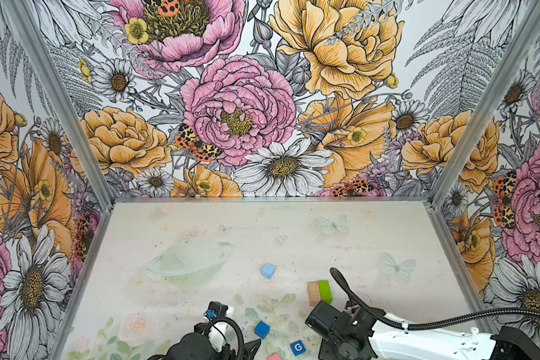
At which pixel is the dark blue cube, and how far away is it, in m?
(262, 329), 0.910 m
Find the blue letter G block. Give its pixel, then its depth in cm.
(297, 347), 88.4 cm
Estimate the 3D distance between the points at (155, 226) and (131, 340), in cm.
40.3
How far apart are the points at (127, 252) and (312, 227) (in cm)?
60.9
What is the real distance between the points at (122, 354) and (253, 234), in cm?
51.8
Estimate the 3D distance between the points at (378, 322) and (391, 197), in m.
0.804
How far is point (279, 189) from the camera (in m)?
1.253
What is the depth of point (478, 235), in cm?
105.5
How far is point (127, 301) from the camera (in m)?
0.980
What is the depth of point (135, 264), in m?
1.073
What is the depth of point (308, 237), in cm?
115.1
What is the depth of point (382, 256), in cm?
108.8
